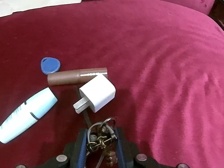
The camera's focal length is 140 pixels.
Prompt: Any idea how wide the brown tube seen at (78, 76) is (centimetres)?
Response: ~1.8 centimetres

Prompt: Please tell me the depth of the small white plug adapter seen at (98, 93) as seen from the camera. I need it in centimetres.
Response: ~14.2 centimetres

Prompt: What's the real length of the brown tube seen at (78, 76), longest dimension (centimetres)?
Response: ~7.3 centimetres

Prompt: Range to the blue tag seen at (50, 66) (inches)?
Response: ~7.1 inches

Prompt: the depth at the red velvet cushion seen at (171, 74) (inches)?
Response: ~7.4 inches

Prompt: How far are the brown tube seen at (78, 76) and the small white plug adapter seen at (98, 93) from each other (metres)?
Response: ~0.039 metres

